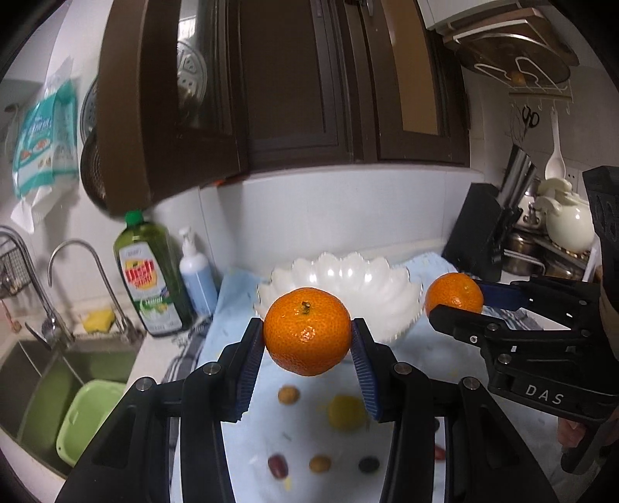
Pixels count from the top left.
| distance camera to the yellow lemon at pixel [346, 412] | 22.5 cm |
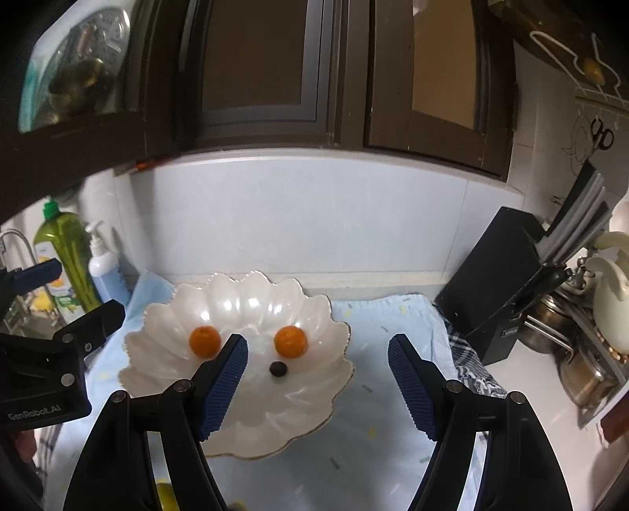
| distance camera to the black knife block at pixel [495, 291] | 27.0 cm |
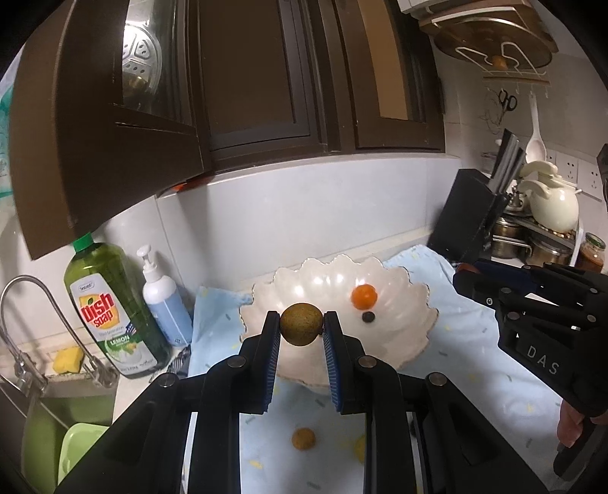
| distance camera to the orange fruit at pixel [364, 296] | 37.8 cm |
